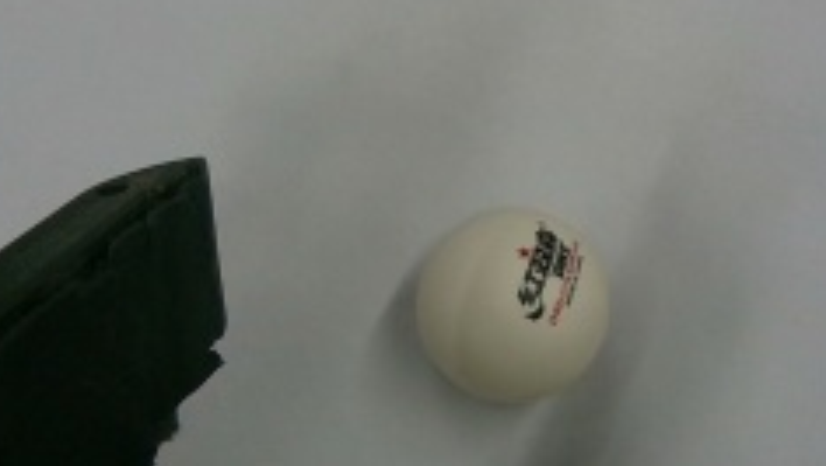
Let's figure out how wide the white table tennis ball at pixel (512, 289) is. Somewhere near 3.8 centimeters.
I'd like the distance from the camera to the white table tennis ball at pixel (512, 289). Looks like 14.3 centimeters.
